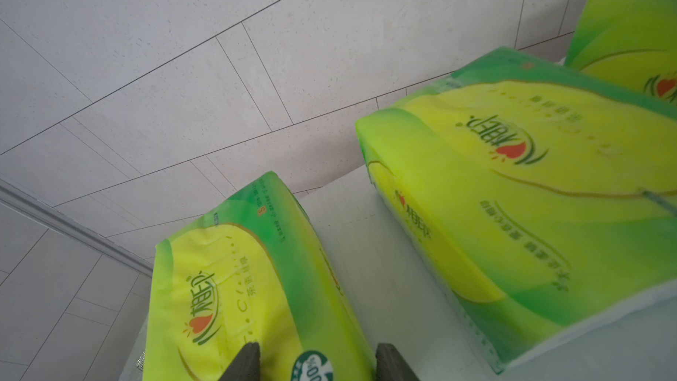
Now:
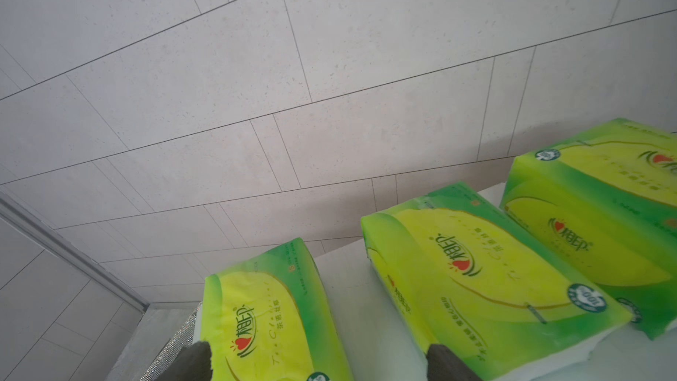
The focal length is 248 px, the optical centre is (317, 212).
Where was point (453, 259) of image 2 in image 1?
[497, 146]
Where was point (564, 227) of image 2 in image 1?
[676, 86]
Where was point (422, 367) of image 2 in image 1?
[451, 313]
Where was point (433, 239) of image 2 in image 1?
[463, 125]
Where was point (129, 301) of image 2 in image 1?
[146, 272]
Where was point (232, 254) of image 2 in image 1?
hidden
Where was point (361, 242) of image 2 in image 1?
[363, 165]
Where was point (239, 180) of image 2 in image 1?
[221, 123]
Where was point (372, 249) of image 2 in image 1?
[373, 162]
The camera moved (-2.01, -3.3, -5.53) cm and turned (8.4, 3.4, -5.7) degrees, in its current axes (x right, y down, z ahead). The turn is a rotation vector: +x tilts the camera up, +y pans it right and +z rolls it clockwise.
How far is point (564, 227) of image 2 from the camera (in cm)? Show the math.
Same point in image 1: (676, 86)
Lens distortion: small, but non-square pixels can throw off triangulation
Depth ≈ 19.5 cm
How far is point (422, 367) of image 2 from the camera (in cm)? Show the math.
Same point in image 1: (451, 313)
Lens distortion: small, but non-square pixels can throw off triangulation
Depth ≈ 18.9 cm
